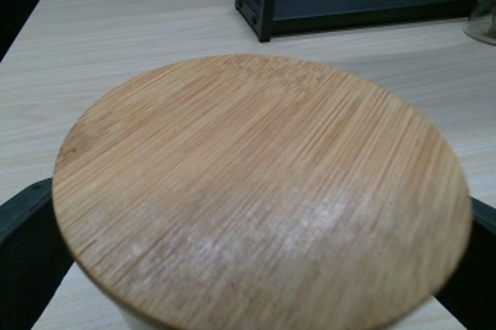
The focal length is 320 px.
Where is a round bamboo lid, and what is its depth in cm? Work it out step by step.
Position in the image: (263, 207)
Endpoints: (54, 198), (469, 198)
Span in pixels = 469 − 54 = 415 px
True span ≈ 5.9 cm
Depth = focal length × true span ÷ span in pixels = 320 × 5.9 ÷ 415 = 4.5 cm
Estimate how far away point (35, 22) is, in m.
0.368
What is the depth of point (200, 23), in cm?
33.9
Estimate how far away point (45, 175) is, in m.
0.181
